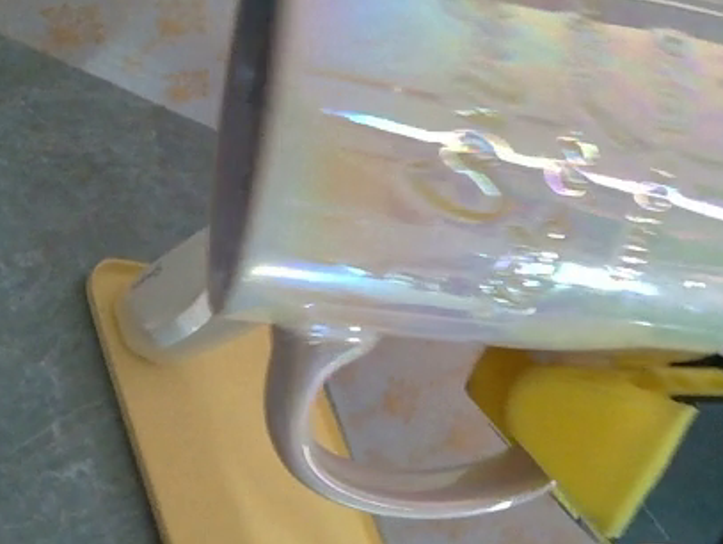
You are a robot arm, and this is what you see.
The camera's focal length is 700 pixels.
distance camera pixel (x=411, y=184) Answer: roughly 109 millimetres
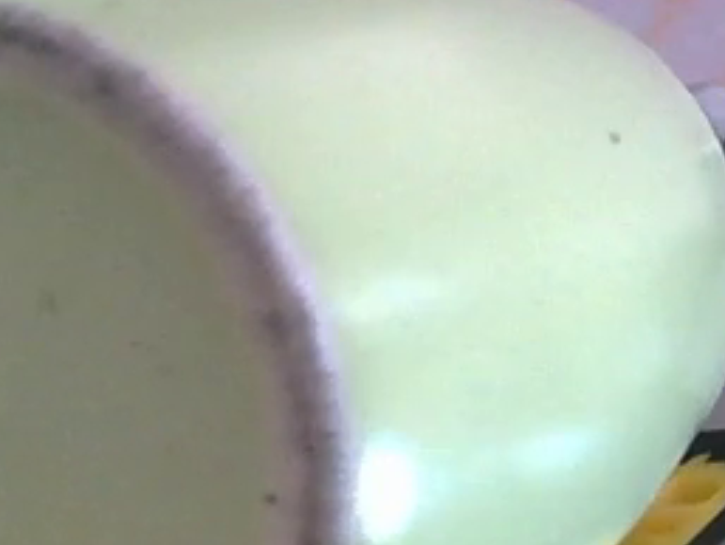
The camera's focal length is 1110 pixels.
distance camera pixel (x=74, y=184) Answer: roughly 71 millimetres
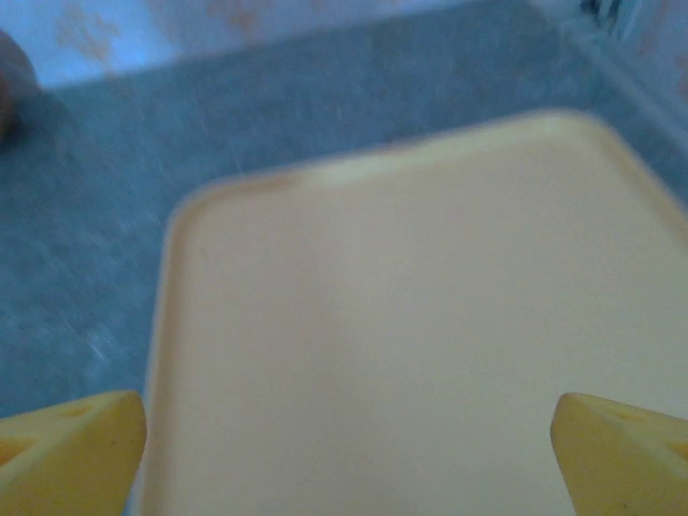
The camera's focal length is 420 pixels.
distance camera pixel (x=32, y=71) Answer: roughly 402 millimetres
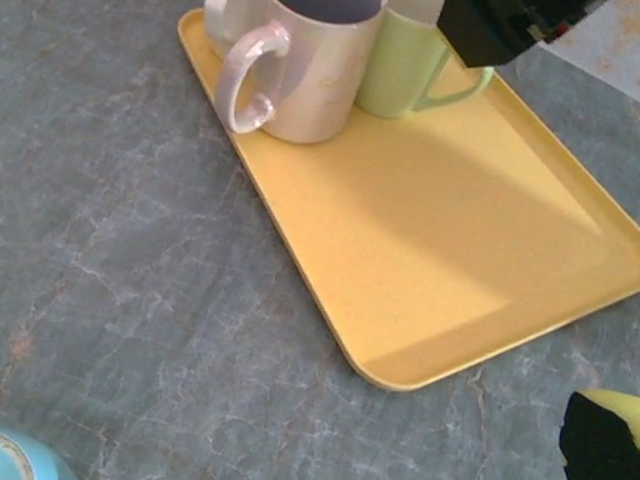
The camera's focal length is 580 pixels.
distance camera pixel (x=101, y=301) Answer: roughly 356 millimetres
